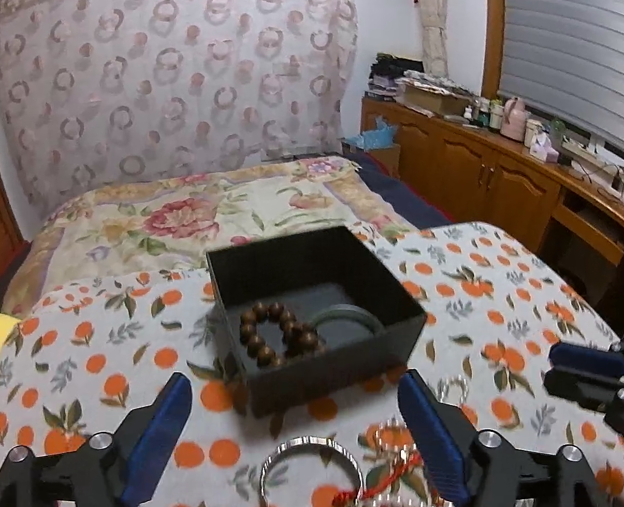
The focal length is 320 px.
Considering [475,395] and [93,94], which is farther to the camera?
[93,94]

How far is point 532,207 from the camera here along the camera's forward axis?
1153mm

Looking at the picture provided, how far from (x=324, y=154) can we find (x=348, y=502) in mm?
2187

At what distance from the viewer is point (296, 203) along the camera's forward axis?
3.606ft

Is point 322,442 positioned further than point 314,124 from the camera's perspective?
No

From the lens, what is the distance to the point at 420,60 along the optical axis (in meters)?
1.940

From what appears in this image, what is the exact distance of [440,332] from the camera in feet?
0.870

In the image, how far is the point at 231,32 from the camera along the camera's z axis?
153.9 centimetres

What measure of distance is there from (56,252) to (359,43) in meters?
2.156

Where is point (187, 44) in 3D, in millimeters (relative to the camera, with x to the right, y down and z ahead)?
(-694, -1256, 1474)

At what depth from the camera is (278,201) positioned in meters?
1.113

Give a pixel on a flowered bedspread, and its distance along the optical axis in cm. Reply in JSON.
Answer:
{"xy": [203, 214], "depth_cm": 101.7}

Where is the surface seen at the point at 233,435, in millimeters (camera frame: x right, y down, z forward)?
(-51, 118, 179)

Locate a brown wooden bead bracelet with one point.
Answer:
(278,336)

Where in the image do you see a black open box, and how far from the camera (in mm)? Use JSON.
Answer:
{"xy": [405, 333], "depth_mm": 203}

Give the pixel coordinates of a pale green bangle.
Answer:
(348, 316)

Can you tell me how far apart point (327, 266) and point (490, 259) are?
229 mm

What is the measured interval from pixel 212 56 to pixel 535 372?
6.664 feet

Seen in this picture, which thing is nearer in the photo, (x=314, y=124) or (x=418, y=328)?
(x=418, y=328)

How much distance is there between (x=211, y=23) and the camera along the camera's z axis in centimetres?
145.8

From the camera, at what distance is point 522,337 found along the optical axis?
0.857ft

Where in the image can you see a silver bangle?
(309, 478)
